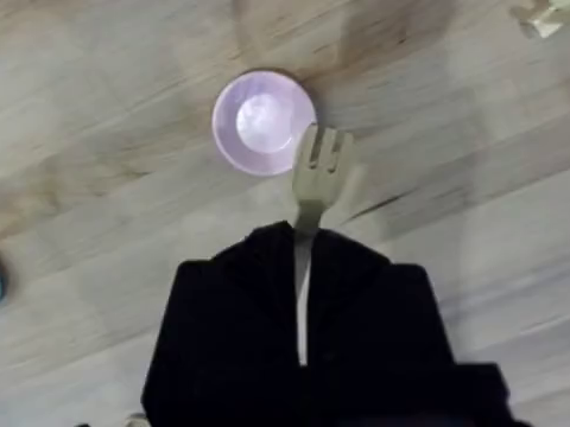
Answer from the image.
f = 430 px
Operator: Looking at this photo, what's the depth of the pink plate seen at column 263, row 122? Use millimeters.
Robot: 334 mm
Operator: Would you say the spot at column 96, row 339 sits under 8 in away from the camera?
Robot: no
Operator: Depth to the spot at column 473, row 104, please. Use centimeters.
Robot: 32.7 cm
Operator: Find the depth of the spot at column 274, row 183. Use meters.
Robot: 0.357 m
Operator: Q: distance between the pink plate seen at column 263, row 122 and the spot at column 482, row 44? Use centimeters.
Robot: 17.1 cm
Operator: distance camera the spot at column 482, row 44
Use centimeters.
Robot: 31.1 cm
